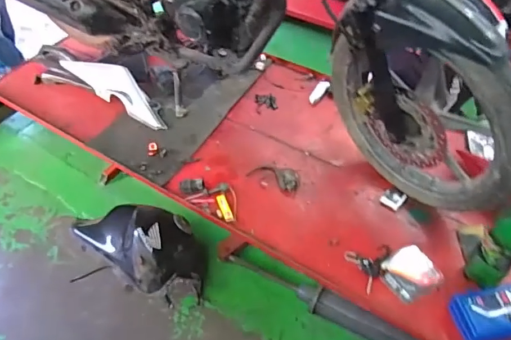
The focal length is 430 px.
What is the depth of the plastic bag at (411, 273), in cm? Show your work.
Edge pixels: (394, 252), (426, 293)
Actual size ≈ 12.7 cm
Apparent size = √((426 - 394)² + (293 - 252)²) = 52 px
Distance = focal length · actual size / apparent size = 430 · 12.7 / 52 = 105.0 cm
